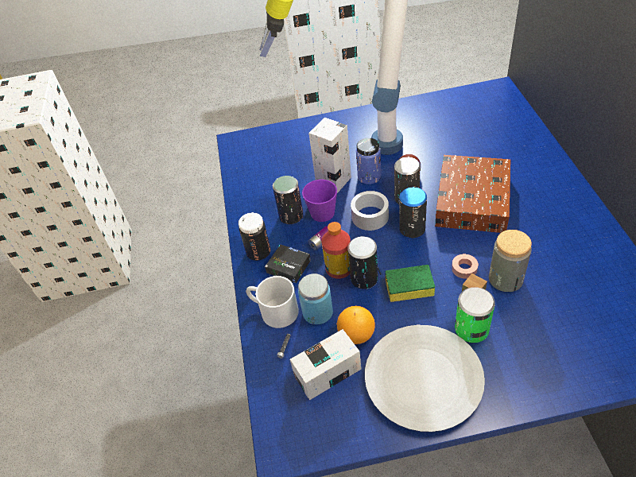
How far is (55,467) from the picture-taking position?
1.97m

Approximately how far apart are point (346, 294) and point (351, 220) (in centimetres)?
24.1

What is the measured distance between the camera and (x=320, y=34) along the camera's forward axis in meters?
2.65

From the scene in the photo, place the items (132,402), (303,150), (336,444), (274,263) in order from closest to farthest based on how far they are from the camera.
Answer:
1. (336,444)
2. (274,263)
3. (303,150)
4. (132,402)

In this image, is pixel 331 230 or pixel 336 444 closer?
pixel 336 444

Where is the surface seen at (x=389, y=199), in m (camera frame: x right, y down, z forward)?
(0.193, -0.107, 1.600)

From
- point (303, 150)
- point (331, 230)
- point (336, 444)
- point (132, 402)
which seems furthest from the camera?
point (132, 402)

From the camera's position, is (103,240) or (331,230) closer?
(331,230)

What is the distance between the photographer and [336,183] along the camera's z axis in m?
1.61

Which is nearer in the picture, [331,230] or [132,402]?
[331,230]

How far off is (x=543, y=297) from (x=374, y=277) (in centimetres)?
38.4

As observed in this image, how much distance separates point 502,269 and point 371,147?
1.589 ft

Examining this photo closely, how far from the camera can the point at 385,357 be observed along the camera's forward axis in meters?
1.27

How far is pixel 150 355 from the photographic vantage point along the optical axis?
7.301 feet

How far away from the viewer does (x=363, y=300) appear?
1.39 m

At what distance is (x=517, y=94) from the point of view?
6.064 feet

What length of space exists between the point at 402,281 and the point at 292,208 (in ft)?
1.16

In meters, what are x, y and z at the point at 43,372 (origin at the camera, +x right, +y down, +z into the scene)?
(-1.034, 0.504, 2.224)

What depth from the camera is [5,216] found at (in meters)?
2.09

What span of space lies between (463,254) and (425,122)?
0.55m

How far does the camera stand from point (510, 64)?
188.2 centimetres

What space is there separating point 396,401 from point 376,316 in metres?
0.22

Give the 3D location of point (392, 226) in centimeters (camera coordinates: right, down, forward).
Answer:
(19.3, -3.0, 153.1)
